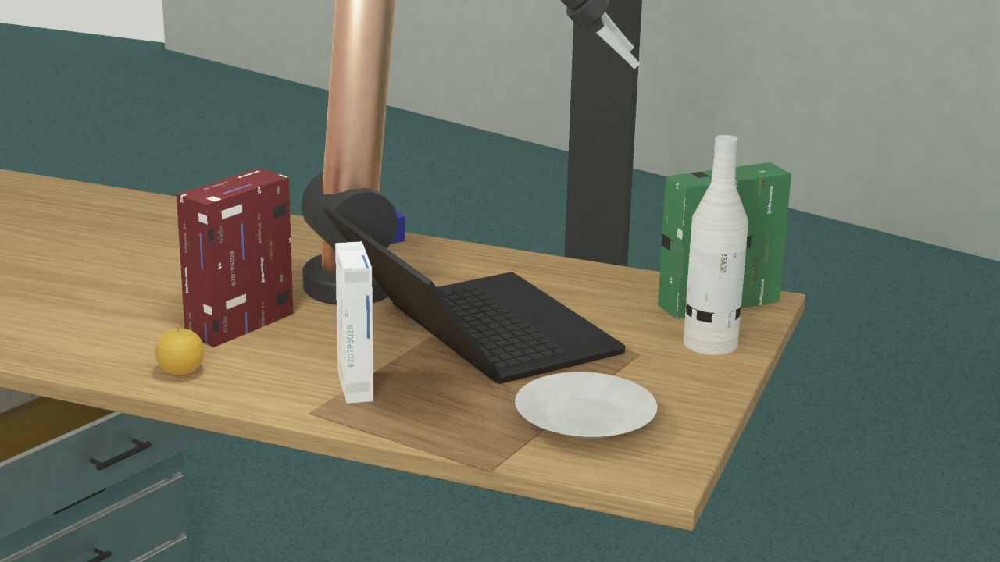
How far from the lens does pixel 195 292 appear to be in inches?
86.02

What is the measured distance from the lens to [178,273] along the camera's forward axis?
243.7 centimetres

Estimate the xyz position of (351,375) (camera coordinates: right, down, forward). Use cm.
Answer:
(-18.9, 12.0, 203.0)

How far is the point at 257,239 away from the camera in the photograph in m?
2.207

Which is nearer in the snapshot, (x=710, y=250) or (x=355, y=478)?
(x=710, y=250)

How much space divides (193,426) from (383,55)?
0.591 meters

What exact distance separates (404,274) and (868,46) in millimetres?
3463

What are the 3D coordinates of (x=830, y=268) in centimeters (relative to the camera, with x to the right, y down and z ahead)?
(104.4, -4.1, 503.6)

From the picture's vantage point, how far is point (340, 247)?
2.037 m

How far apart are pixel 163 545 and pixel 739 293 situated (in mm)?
1590

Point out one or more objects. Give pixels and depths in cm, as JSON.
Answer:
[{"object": "bottle", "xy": [717, 259], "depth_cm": 215.2}, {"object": "laptop", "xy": [491, 314], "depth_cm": 228.3}]

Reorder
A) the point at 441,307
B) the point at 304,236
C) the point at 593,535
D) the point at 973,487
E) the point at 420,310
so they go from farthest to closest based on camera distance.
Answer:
1. the point at 973,487
2. the point at 593,535
3. the point at 304,236
4. the point at 420,310
5. the point at 441,307

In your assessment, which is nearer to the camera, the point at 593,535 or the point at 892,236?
the point at 593,535

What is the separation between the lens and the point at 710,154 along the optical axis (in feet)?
18.648

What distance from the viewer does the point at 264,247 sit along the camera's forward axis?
2222 millimetres

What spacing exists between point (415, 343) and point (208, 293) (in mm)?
292

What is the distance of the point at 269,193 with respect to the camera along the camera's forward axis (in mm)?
2202

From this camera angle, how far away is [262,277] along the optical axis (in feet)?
7.333
